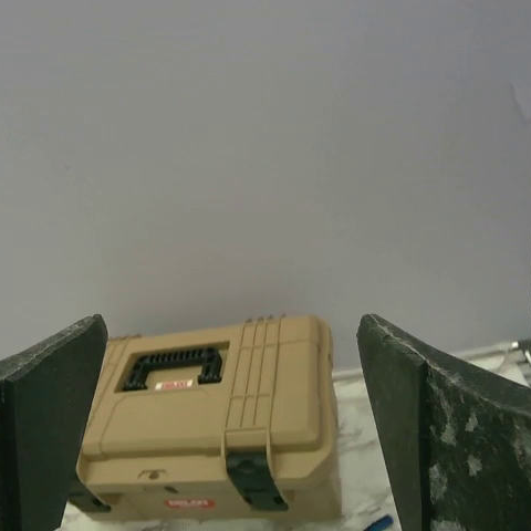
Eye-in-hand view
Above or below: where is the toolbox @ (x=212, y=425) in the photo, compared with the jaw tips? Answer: below
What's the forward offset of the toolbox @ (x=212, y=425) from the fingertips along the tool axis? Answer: 0.11 m
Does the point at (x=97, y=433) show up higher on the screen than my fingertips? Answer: no
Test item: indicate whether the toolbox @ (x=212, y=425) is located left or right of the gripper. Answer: left
